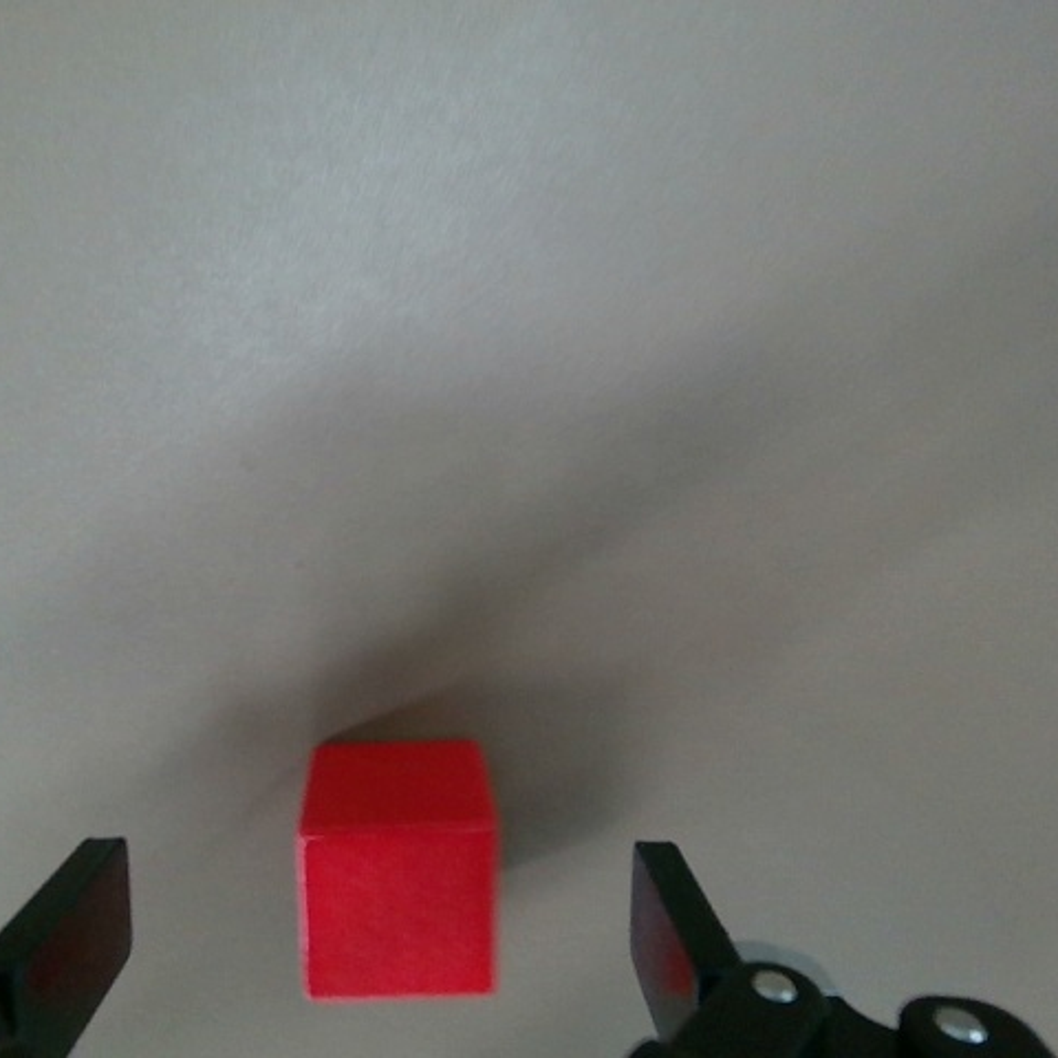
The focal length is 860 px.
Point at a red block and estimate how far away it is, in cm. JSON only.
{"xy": [397, 832], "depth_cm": 20.1}
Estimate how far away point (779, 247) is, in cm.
22.6
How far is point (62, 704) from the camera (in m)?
0.239
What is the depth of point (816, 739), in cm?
25.5
